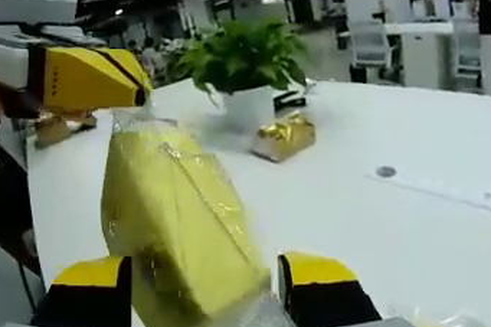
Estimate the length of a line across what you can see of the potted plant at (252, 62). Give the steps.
True size ≈ 26.7 cm
Edges: (220, 91), (290, 29)
Apparent size = √((290 − 220)² + (91 − 29)²) = 94 px
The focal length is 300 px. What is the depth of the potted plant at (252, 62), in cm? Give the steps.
Distance from the camera = focal length × true size / apparent size = 300 × 26.7 / 94 = 85.2 cm
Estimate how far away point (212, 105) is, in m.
1.28
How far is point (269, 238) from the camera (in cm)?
43.6
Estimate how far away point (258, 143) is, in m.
0.71
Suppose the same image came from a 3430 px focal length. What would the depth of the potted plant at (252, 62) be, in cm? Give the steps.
Distance from the camera = focal length × true size / apparent size = 3430 × 26.7 / 94 = 974.3 cm
